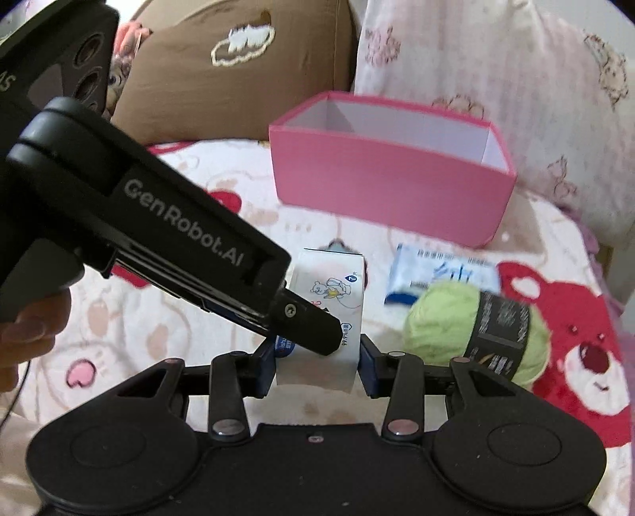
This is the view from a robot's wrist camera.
lens-to-open box at [380, 178] distance ... 307 millimeters
viewer distance to the small carton at [335, 368] ... 126 millimeters
nearer of point [443, 237] and point [403, 289] ... point [403, 289]
nearest to cam (the yarn ball at [468, 328]|the bed at [151, 329]) ... the yarn ball
point [253, 208] depth estimate ... 388 millimeters
dist the bed at [151, 329] to point [403, 289] ... 242 millimeters
point [472, 255] depth value ... 314 millimeters
